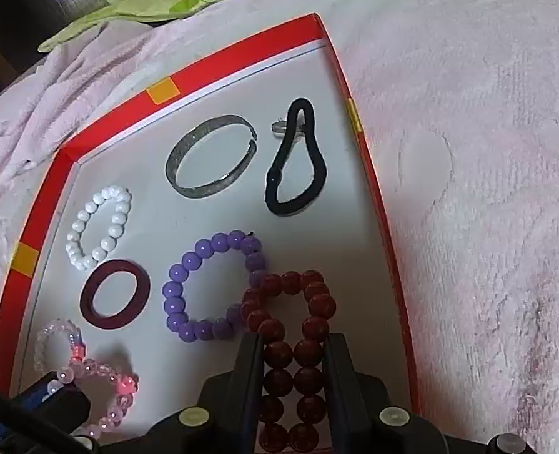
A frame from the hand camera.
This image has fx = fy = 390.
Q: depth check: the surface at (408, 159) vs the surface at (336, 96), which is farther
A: surface at (336, 96)
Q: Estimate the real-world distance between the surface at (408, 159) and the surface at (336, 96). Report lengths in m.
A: 0.066
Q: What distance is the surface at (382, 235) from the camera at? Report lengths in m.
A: 0.155
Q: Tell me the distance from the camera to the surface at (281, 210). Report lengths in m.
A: 0.187
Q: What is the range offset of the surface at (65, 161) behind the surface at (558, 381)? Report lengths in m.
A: 0.222
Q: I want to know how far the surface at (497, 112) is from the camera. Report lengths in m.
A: 0.177
